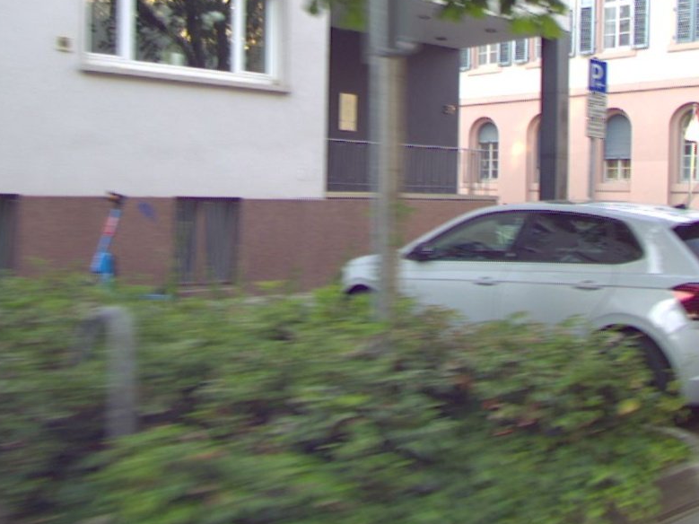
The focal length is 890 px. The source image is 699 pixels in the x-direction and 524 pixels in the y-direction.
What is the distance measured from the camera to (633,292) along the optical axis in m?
6.01

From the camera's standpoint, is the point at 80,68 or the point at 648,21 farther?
the point at 648,21

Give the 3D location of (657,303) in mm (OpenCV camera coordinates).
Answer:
(1957, 247, 5890)

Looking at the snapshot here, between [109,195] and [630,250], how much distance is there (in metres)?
5.33

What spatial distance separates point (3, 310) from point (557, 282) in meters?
3.79

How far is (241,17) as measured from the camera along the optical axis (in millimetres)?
10862

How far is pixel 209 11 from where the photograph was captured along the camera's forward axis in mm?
12897

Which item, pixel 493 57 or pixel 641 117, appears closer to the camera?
pixel 641 117

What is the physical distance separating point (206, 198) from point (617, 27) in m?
20.5

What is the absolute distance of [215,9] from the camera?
12732 millimetres

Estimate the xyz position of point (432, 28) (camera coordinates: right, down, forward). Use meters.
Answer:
(1.43, -3.88, 15.30)

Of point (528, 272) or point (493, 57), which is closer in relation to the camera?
point (528, 272)

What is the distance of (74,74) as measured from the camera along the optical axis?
9240 millimetres

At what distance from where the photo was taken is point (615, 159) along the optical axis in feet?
91.8

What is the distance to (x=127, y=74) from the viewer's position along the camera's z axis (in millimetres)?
9658

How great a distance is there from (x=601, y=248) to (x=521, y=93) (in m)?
23.9

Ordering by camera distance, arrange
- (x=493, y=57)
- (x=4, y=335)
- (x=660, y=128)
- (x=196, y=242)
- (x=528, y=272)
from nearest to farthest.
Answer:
(x=4, y=335)
(x=528, y=272)
(x=196, y=242)
(x=660, y=128)
(x=493, y=57)

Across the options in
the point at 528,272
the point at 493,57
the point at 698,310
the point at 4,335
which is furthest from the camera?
the point at 493,57

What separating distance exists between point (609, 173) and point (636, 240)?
2248 centimetres

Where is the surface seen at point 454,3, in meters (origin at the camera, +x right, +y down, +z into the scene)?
(0.76, -1.83, 6.49)

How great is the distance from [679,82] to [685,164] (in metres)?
2.22

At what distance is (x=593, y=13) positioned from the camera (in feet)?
89.4

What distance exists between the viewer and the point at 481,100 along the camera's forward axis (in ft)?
101
